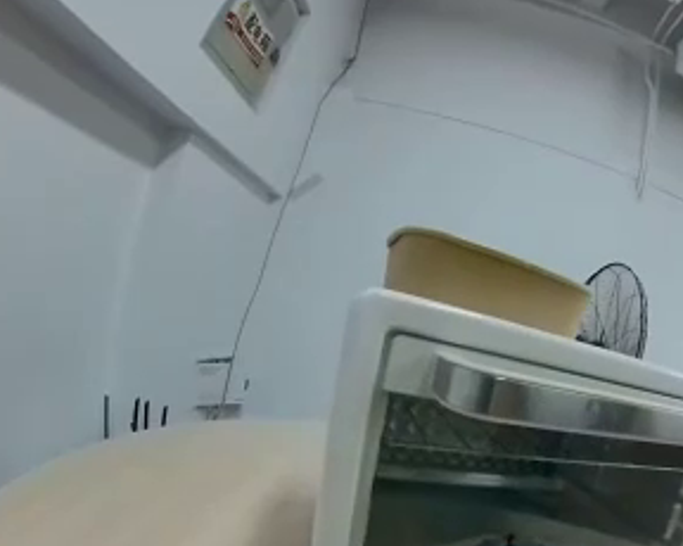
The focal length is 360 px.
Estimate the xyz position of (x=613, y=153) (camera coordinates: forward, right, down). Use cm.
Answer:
(157.4, 136.2, -74.9)

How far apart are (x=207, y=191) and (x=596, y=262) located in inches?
67.86

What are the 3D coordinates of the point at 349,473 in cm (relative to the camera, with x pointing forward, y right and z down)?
(17.8, -0.2, 10.5)

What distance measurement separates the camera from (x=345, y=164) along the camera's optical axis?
1875 mm

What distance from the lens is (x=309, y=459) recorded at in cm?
57.9

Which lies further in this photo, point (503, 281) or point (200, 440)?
point (200, 440)

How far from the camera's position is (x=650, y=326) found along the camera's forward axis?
133.6 cm

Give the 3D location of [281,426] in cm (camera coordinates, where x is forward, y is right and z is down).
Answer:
(74.1, -14.1, 30.7)

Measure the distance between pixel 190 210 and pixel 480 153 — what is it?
4.266 ft

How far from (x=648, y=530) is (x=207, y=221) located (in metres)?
1.55

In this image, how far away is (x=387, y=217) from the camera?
1774mm

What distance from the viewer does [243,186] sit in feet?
5.29

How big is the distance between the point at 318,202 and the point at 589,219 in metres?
1.35

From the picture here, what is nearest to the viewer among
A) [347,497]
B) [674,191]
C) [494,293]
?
[347,497]

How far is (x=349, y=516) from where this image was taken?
177 mm

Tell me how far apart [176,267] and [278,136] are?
2.292ft

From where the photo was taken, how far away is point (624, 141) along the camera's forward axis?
157.0cm

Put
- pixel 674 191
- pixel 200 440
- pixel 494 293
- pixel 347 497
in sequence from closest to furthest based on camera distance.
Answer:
pixel 347 497
pixel 494 293
pixel 200 440
pixel 674 191

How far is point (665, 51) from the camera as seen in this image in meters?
1.51

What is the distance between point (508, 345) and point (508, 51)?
2.24 metres

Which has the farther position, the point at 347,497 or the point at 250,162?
the point at 250,162

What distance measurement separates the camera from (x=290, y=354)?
176.0 centimetres

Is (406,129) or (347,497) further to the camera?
(406,129)
